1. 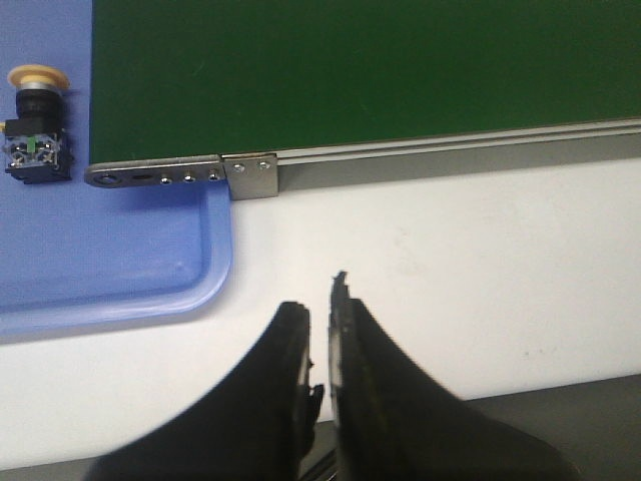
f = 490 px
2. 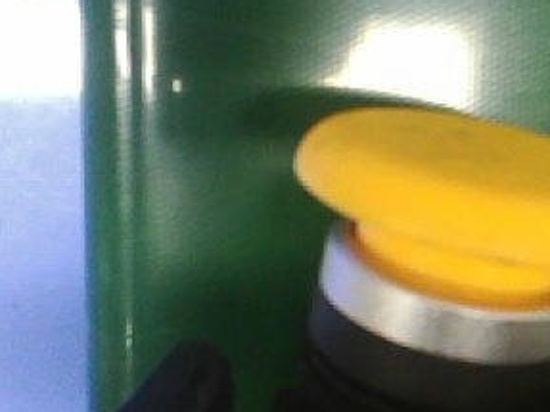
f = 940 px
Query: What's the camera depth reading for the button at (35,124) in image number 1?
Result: That's 0.328 metres.
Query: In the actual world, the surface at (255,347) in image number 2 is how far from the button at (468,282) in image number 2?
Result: My estimate is 0.052 metres.
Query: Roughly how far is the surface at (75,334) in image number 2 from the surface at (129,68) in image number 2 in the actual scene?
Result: My estimate is 0.058 metres.
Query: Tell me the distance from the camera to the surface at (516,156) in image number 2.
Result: Estimated at 0.117 metres.
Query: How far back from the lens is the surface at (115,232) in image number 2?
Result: Roughly 0.146 metres.
